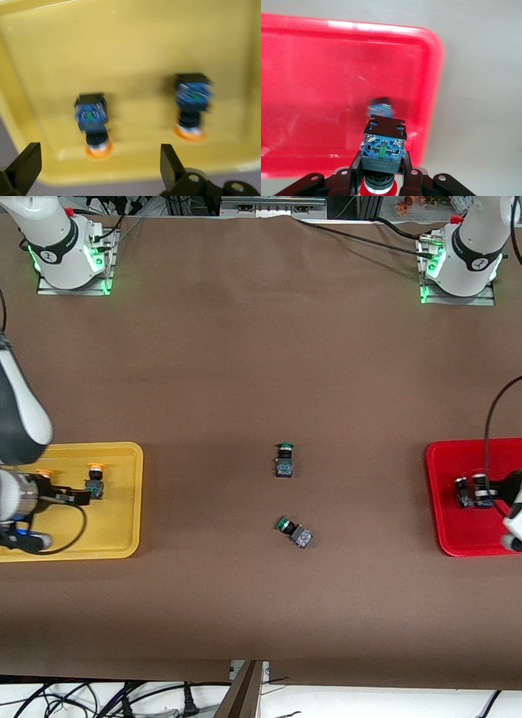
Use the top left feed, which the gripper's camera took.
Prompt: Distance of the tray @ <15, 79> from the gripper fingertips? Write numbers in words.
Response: Six inches.

